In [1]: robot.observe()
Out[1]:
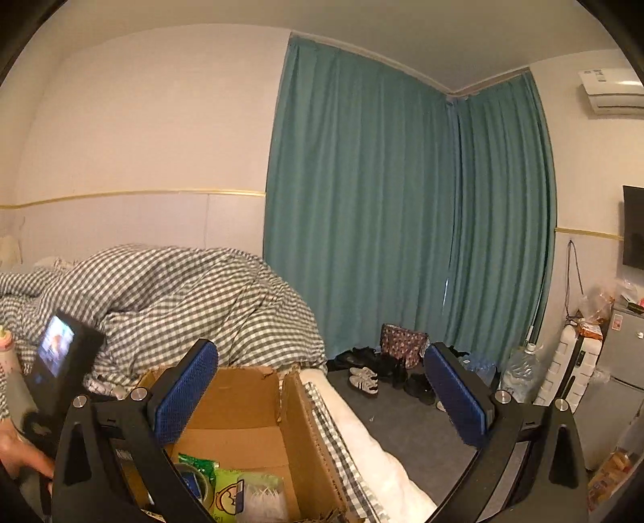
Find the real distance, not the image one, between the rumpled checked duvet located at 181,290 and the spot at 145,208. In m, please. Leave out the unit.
0.96
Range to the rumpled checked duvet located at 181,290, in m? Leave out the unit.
0.56
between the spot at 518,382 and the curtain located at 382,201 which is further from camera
curtain located at 382,201
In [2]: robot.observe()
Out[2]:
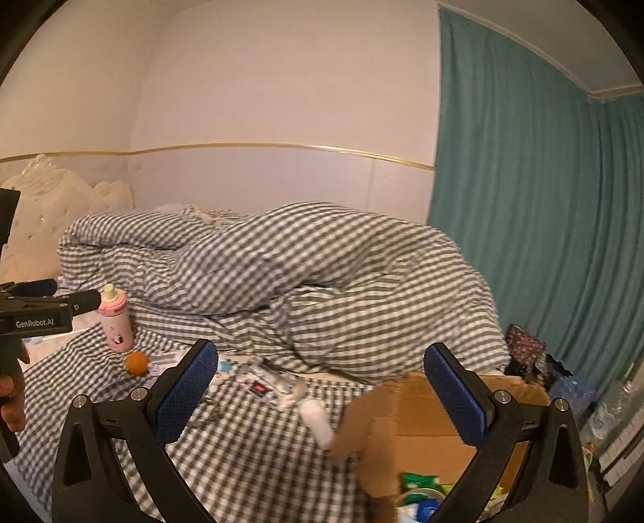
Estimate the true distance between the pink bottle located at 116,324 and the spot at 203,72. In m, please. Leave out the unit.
1.60
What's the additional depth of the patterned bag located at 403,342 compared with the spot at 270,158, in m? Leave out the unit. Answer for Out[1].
0.45
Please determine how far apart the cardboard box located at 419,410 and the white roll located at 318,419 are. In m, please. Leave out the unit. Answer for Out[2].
0.16
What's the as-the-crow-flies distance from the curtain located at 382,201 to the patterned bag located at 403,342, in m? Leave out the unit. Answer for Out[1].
1.07
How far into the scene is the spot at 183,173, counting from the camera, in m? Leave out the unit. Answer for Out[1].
1.18
